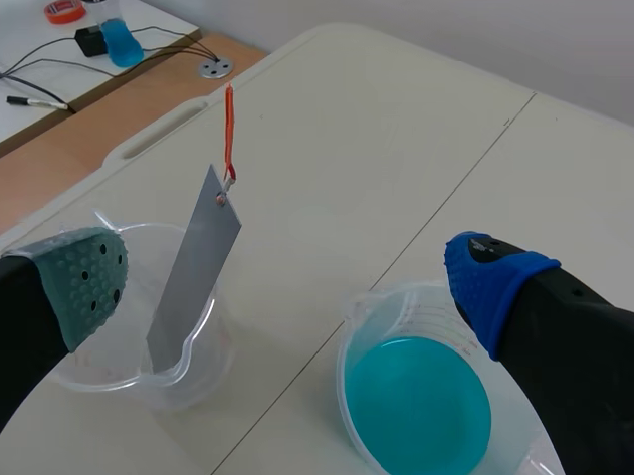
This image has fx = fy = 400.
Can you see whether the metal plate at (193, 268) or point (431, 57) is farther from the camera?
point (431, 57)
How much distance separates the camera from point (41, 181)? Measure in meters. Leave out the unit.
0.667
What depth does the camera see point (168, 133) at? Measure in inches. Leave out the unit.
15.9
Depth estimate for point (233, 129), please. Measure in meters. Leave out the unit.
0.393
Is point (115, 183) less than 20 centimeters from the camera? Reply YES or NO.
NO
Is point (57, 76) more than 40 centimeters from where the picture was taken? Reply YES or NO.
YES
